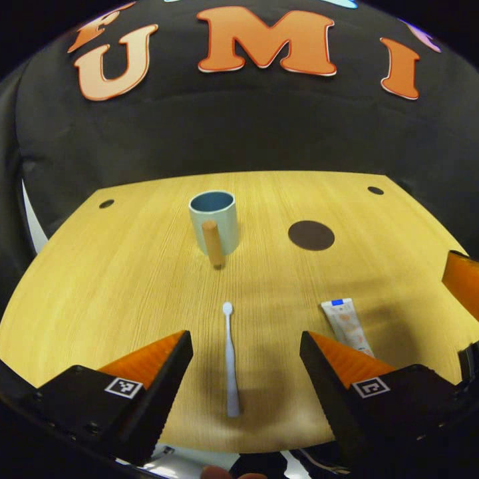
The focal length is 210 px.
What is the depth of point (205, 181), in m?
0.62
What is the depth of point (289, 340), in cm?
24.9
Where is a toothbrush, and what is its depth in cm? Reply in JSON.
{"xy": [227, 305], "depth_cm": 29.4}
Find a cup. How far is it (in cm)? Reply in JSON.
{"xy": [211, 203], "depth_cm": 38.9}
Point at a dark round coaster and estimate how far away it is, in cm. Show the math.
Position in the image: (309, 233)
Endpoints: (288, 231), (334, 240)
Apparent size = sqrt((334 - 288)^2 + (240 - 231)^2) = 47 px
Actual size ≈ 9.5 cm
Depth = focal length * actual size / apparent size = 210 * 9.5 / 47 = 42.4 cm
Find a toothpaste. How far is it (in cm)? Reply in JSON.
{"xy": [339, 308], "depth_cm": 26.4}
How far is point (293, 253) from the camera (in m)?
0.37
